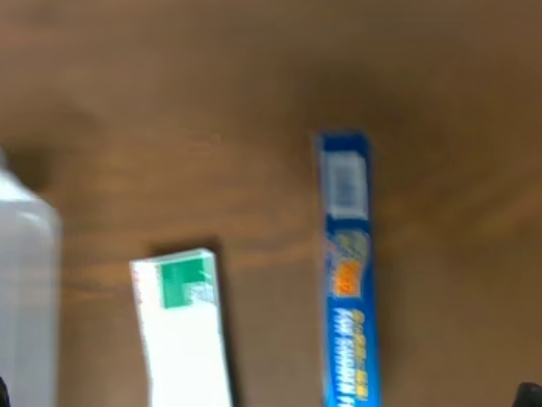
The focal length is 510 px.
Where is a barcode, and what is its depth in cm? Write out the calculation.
Pixel: (343, 162)
Endpoints: (326, 185), (365, 185)
Apparent size = 365 - 326 = 39 px
Physical size: about 2.0 cm
Distance from the camera = focal length * physical size / apparent size = 510 * 2.0 / 39 = 26.2 cm
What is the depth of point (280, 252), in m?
0.356
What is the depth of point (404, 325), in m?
0.337
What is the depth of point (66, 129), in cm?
39.4
